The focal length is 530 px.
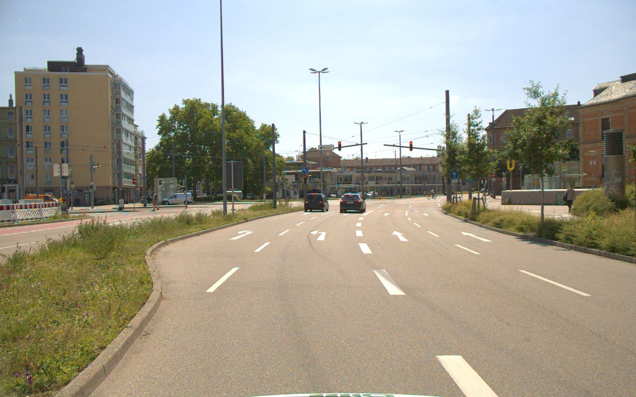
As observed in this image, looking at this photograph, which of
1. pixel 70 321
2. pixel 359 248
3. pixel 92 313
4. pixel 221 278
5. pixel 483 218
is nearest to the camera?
pixel 70 321

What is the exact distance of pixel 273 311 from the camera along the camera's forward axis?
7.14 m

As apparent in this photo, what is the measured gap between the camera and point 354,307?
7415mm

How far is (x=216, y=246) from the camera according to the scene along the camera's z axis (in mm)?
15729

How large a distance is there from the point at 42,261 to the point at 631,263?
13307 millimetres

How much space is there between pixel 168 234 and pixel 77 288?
883cm

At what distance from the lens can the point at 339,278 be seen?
1007 cm

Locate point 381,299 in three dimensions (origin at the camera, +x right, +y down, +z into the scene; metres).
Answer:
(0.87, 1.49, 8.03)

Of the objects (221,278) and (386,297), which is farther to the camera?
(221,278)

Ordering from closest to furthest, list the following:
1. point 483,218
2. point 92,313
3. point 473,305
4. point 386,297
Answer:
point 92,313, point 473,305, point 386,297, point 483,218

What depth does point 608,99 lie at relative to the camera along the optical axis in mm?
62695

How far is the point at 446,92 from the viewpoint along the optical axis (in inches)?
2020

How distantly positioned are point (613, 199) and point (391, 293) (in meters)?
23.1

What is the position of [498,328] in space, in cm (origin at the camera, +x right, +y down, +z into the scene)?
(205, 148, 625)

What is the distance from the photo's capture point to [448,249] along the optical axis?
50.1 feet

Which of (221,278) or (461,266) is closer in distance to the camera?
(221,278)

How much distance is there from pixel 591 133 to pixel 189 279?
66346mm

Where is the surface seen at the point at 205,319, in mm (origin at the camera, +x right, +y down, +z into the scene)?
(-1442, 1457, 6556)

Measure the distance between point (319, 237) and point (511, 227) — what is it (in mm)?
8036

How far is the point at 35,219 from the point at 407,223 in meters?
21.1

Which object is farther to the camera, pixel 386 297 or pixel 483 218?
pixel 483 218

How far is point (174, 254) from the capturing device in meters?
13.8

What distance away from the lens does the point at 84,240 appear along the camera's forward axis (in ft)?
50.7
